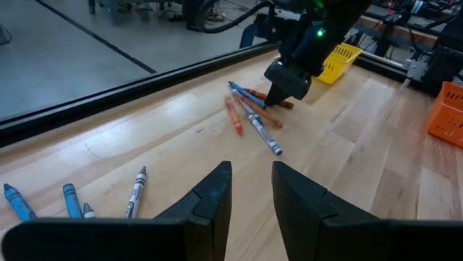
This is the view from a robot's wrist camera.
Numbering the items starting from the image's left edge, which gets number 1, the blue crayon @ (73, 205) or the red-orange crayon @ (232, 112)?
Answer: the blue crayon
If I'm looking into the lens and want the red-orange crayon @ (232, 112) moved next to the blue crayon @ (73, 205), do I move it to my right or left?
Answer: right
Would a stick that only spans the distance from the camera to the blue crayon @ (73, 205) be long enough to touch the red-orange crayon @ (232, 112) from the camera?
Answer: no
